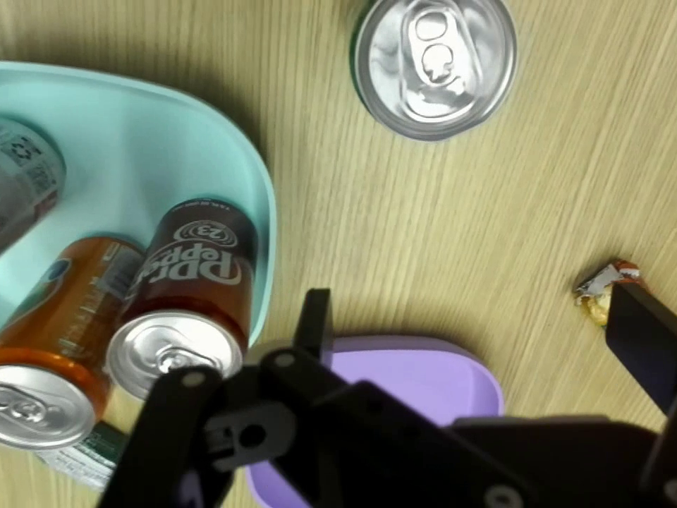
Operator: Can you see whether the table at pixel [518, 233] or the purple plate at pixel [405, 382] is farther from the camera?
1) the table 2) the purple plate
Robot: 2
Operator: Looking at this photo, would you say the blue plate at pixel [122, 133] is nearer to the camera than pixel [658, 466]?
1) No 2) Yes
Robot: 1
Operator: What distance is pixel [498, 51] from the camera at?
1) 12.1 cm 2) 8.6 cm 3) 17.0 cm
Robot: 3
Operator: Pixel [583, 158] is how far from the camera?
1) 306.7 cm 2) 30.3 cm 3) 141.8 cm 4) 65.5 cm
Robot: 2
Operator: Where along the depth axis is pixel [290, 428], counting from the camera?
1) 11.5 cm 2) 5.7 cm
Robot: 1
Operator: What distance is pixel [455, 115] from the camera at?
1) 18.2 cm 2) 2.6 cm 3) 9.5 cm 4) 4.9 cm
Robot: 1
